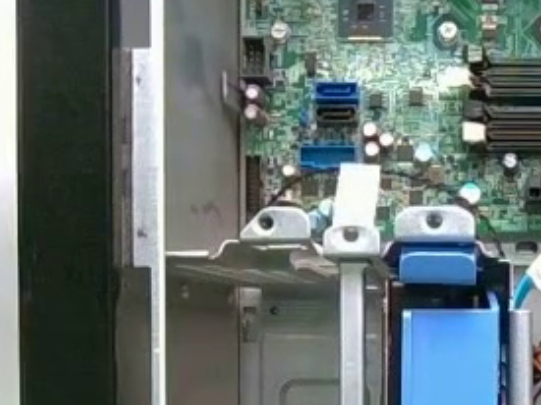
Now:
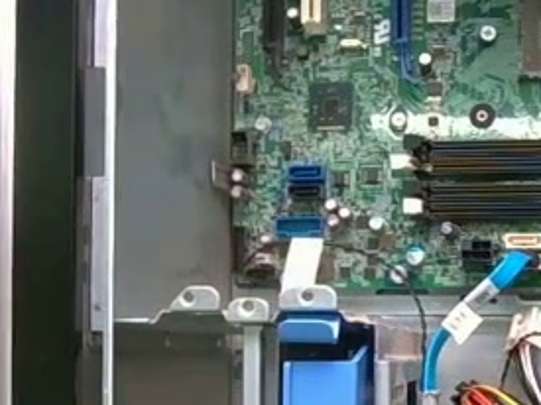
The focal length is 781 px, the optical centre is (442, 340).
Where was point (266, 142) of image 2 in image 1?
[284, 54]
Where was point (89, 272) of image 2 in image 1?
[130, 183]
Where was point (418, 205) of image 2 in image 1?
[480, 131]
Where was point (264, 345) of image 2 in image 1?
[365, 288]
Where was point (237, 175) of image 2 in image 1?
[252, 92]
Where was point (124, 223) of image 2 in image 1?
hidden
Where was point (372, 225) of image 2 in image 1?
[418, 156]
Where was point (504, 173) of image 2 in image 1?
out of view
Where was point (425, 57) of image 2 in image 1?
out of view
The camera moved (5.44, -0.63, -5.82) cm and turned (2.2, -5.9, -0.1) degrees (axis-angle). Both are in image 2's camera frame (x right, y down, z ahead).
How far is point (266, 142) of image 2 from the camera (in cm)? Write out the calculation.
In image 1: (284, 54)
Lens distortion: small
Without the rotation = (284, 54) rotated by (-2.2, 5.9, 0.1) degrees = (368, 91)
Shift in x = 368 - 266 = 102 px
Pixels from centre = 368 - 442 = -74 px
Depth = (focal length · move right - pixels from centre · move ahead) / shift = (781 · 5.44 - (-74) · (-5.82)) / 102 = (4248.64 - 430.68) / 102 = 3817.96 / 102 = 37.4 cm
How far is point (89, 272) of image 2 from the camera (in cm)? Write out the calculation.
In image 1: (130, 183)
Lens distortion: small
Without the rotation = (130, 183) rotated by (-2.2, 5.9, 0.1) degrees = (222, 218)
Shift in x = 222 - 89 = 133 px
Pixels from centre = 222 - 442 = -220 px
Depth = (focal length · move right - pixels from centre · move ahead) / shift = (781 · 5.44 - (-220) · (-5.82)) / 133 = (4248.64 - 1280.4) / 133 = 2968.24 / 133 = 22.3 cm
